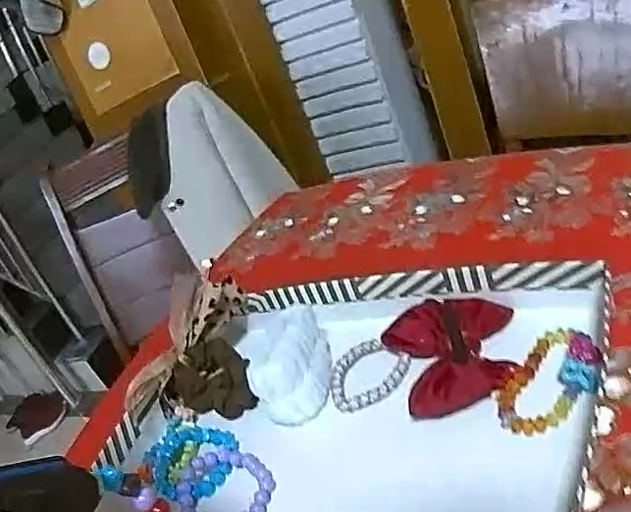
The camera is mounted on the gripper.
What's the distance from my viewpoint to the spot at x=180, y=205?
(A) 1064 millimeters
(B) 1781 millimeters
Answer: A
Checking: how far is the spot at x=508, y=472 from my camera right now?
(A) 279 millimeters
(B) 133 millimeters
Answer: A
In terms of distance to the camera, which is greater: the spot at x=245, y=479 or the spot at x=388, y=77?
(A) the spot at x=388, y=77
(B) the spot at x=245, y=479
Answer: A
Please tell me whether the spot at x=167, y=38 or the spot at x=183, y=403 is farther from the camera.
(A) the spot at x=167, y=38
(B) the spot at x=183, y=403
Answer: A
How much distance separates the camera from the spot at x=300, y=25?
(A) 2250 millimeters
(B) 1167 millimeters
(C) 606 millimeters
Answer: B
